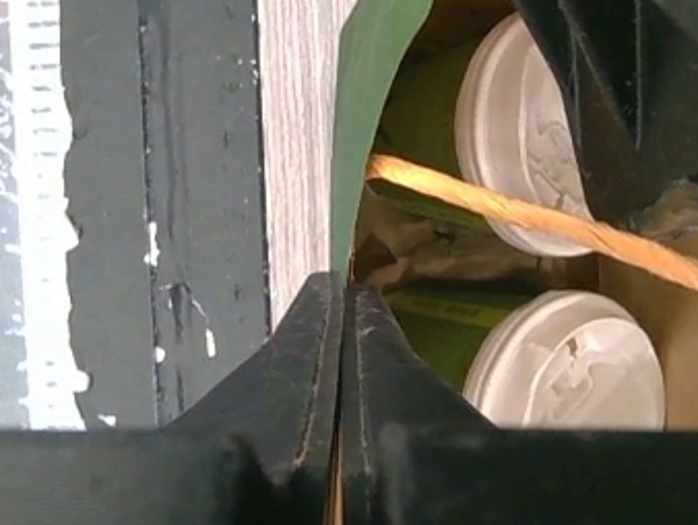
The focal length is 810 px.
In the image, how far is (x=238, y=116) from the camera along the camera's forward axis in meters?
0.411

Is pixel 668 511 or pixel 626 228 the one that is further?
pixel 626 228

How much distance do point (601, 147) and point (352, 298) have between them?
0.044 meters

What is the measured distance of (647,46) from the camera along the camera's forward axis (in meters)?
0.088

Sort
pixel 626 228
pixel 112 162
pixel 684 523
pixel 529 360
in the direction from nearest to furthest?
pixel 684 523
pixel 626 228
pixel 529 360
pixel 112 162

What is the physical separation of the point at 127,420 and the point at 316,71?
0.678ft

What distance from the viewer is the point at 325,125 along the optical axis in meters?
0.412

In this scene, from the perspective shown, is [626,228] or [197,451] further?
[626,228]

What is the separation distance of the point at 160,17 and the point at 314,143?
10.2 cm

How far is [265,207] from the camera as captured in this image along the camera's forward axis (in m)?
0.418

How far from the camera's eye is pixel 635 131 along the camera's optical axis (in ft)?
0.326

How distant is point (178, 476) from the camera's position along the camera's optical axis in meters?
0.035

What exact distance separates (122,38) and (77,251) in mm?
112

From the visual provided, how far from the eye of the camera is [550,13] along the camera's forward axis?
0.112 meters

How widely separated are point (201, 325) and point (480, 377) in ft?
0.657

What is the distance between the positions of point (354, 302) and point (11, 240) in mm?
345

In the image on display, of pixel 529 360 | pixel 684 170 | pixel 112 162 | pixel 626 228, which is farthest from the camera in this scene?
pixel 112 162

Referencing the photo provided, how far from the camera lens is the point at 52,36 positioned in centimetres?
40.8

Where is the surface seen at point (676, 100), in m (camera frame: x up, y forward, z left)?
(0.017, 0.085, -0.035)

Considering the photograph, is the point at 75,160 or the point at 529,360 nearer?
the point at 529,360

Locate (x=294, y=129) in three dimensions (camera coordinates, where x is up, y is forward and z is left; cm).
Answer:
(6.9, 41.2, 2.8)

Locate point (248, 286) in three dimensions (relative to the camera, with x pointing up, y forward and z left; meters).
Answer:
(-0.012, 0.421, 0.052)

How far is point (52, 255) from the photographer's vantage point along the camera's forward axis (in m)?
0.421
